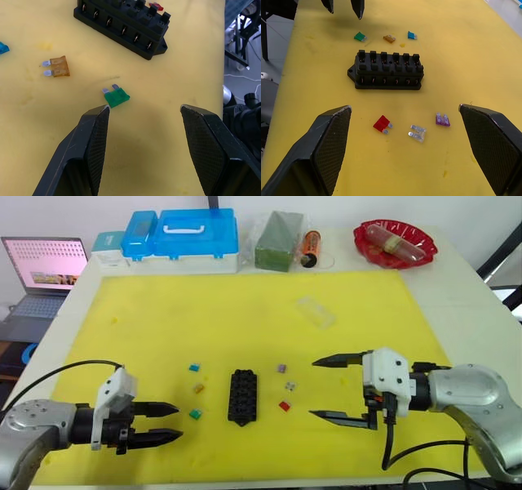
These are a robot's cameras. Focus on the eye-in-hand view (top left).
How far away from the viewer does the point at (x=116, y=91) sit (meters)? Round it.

0.13 meters, roughly.

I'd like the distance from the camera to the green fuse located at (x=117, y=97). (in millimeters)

127 millimeters from the camera.

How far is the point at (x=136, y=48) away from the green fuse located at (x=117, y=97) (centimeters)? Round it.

It comes to 6 centimeters.

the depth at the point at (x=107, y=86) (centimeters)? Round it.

Roughly 13 centimeters.

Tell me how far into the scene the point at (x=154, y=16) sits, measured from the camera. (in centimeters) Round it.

That's 16 centimeters.

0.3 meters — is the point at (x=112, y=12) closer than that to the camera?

yes

